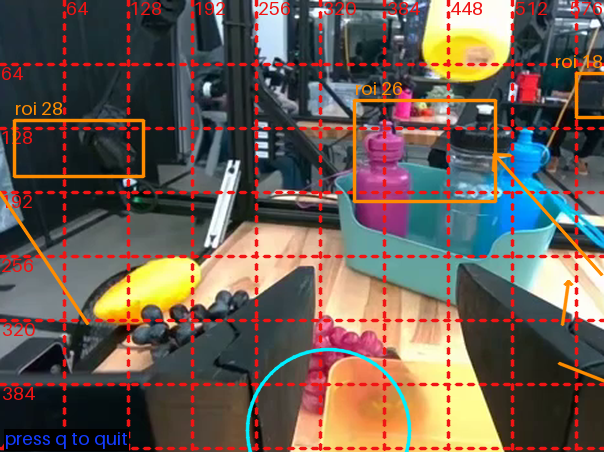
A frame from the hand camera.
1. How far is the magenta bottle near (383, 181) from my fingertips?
approx. 42.1 centimeters
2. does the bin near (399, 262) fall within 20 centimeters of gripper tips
no
